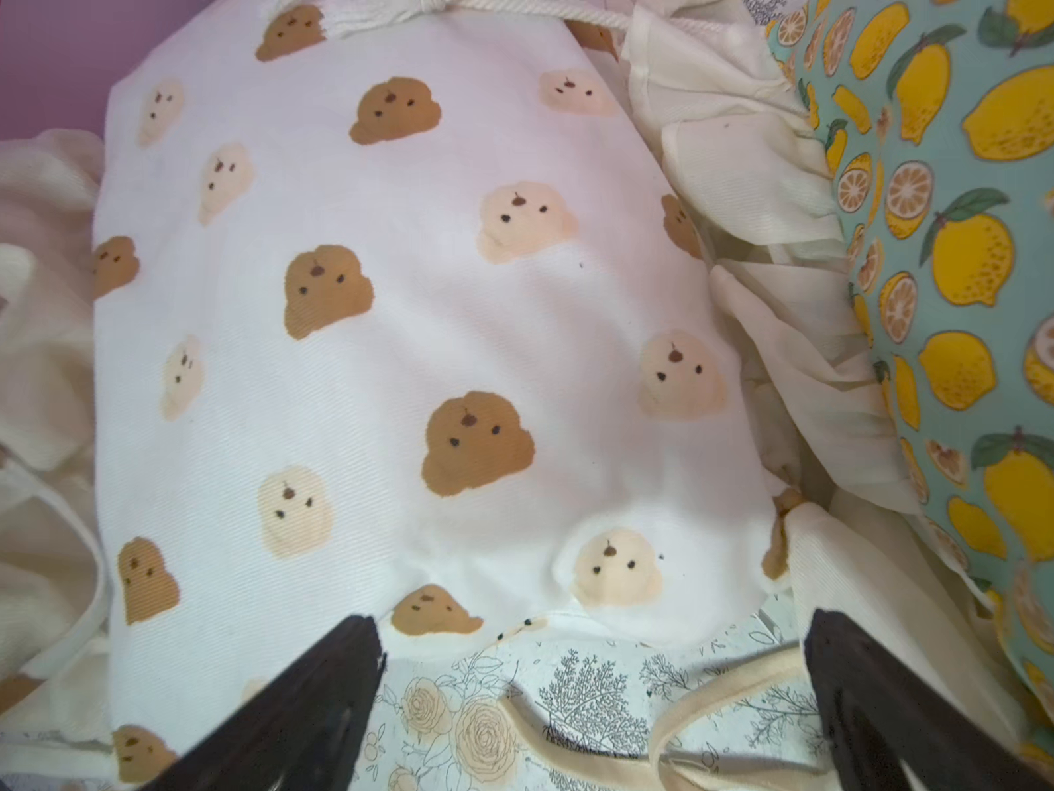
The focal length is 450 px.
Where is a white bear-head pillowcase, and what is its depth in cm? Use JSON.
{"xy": [412, 310], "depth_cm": 17.1}
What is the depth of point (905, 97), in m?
0.144
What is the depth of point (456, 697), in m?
0.251
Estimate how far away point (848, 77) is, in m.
0.174
